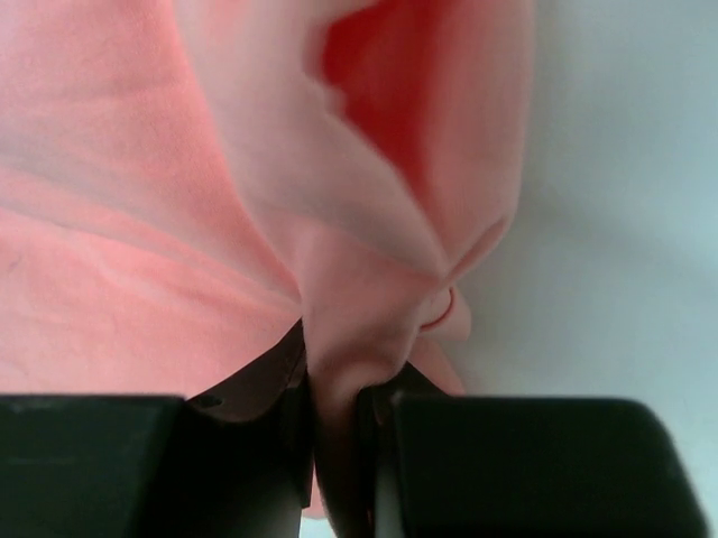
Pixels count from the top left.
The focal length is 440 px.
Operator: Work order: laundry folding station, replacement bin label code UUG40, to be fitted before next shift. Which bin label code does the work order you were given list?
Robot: The work order lists bin label code UUG40.
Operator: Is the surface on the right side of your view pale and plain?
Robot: Yes, the surface on the right is pale and plain.
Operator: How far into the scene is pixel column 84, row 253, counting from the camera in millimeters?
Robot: 162
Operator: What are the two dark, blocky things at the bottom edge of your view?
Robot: Your gripper's fingers
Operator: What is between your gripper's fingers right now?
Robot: A fold of pink fabric
